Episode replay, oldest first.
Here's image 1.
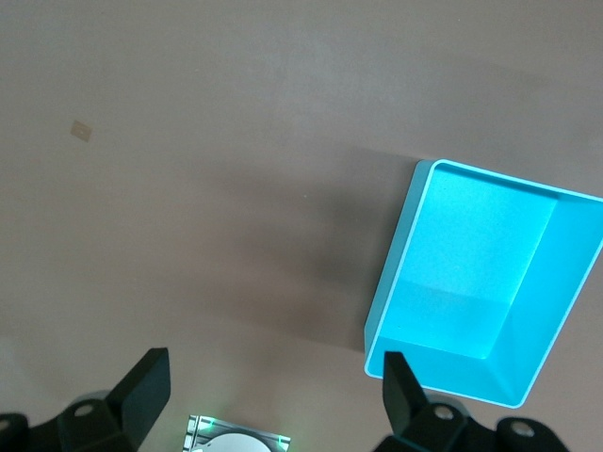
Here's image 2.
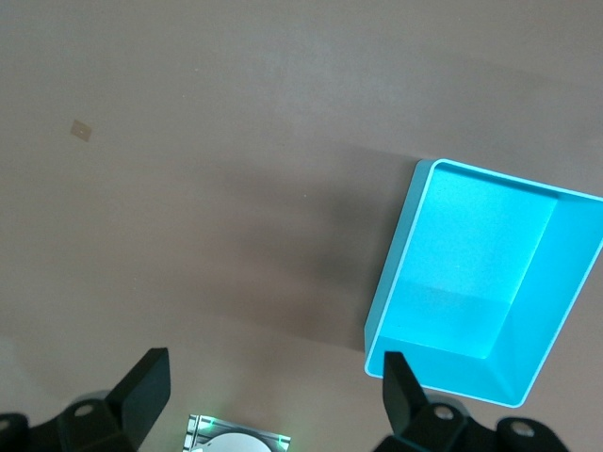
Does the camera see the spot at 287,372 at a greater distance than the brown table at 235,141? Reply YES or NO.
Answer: YES.
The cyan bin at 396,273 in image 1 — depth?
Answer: Approx. 47 cm.
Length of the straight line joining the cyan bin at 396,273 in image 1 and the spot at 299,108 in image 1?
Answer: Approx. 27 cm.
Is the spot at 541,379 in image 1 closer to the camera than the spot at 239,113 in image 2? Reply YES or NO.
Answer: NO.
